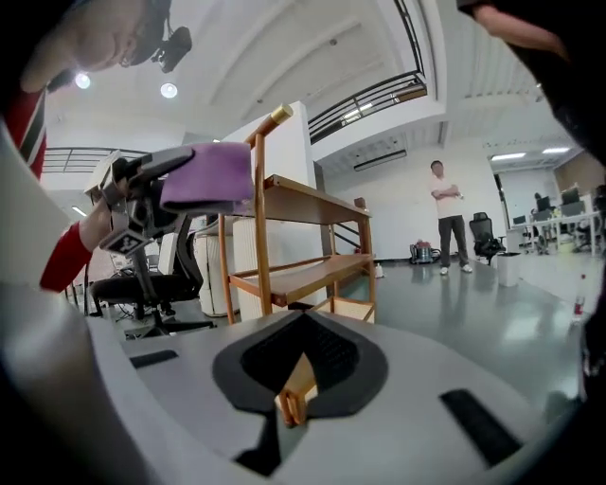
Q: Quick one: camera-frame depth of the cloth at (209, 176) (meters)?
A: approx. 0.167 meters
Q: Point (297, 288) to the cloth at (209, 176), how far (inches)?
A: approx. 9.3 inches
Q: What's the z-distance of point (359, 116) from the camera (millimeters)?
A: approx. 2209 millimeters
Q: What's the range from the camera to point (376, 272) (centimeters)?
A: approx. 194.8 centimeters
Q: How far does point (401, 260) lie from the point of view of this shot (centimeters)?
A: approx. 281.9 centimeters
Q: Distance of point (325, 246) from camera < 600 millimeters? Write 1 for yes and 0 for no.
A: 0
